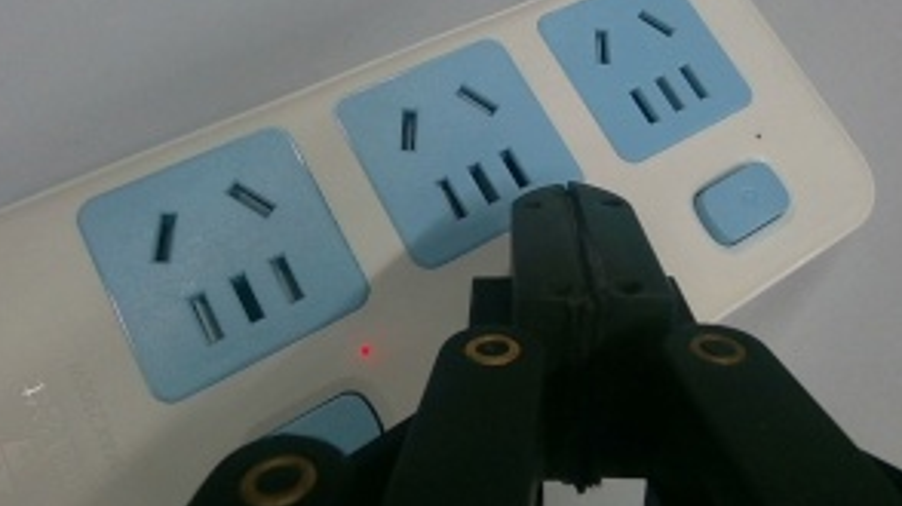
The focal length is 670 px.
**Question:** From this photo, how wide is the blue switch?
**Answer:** 11 mm

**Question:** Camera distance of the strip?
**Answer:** 107 mm

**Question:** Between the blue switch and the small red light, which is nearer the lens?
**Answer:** the small red light

